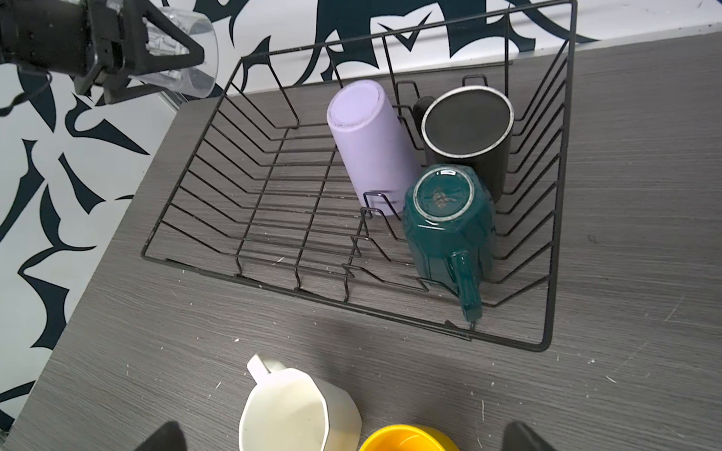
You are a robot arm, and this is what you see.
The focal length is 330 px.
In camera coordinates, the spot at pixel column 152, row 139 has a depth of 76.0 cm.
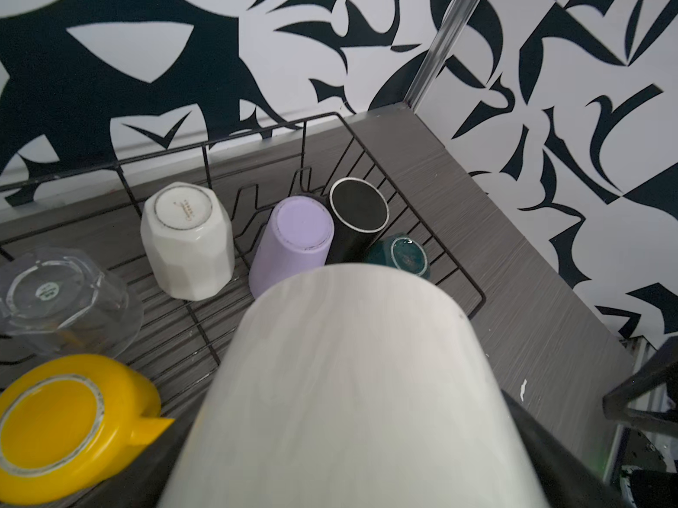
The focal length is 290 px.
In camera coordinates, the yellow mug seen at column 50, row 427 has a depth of 18.2 cm.
